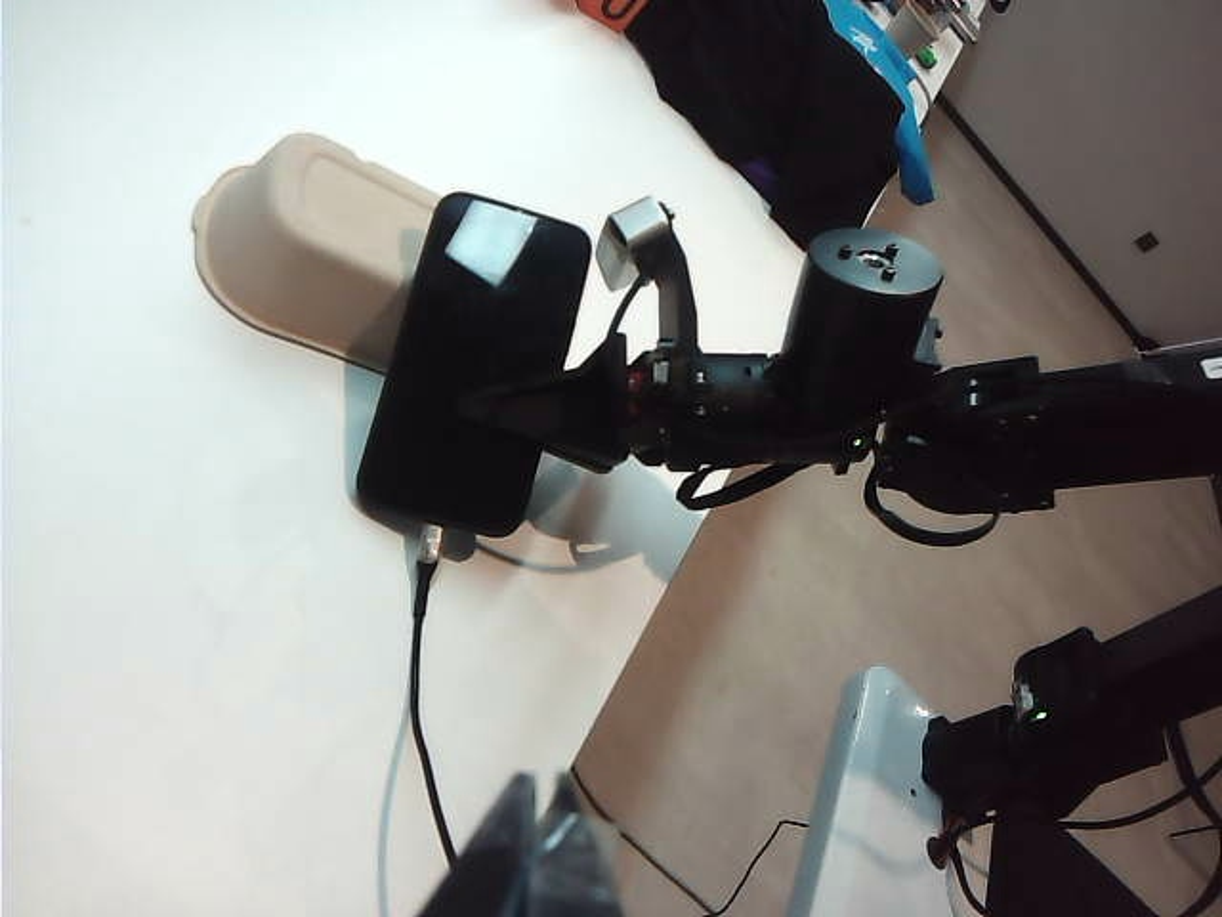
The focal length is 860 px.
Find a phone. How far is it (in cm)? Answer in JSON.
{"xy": [466, 358], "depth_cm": 44.1}
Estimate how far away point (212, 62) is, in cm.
49.0
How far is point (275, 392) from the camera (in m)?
0.42
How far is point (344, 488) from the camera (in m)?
0.42
